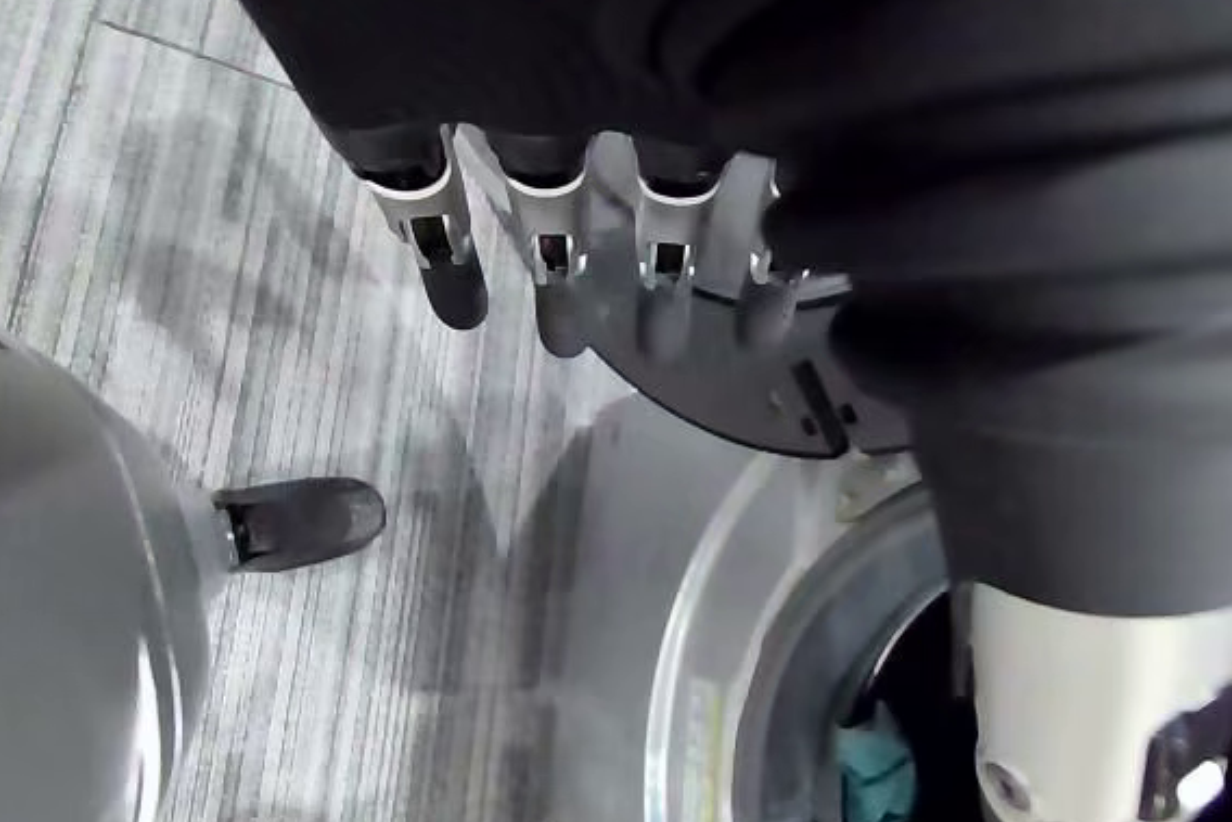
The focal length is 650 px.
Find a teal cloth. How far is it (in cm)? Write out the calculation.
Pixel: (875, 753)
Endpoints: (842, 774), (914, 767)
Size in pixels = sqrt((914 - 842)**2 + (774 - 767)**2) = 72 px
Real size ~ 4.1 cm
Distance = focal length * real size / size in pixels = 650 * 4.1 / 72 = 37.0 cm
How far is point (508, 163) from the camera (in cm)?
13.8
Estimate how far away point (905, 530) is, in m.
0.343
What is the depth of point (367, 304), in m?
0.563
